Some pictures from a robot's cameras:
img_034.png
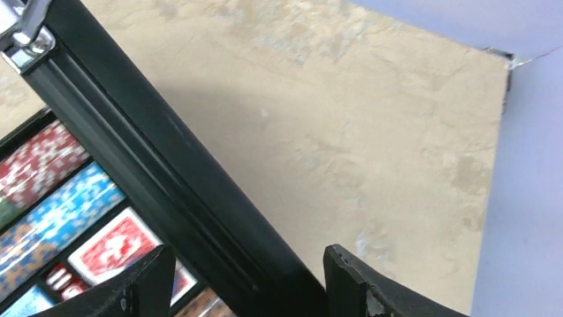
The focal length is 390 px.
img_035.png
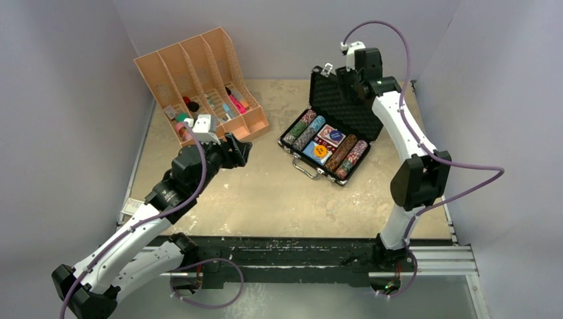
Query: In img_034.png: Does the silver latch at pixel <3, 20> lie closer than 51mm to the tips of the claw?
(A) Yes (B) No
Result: B
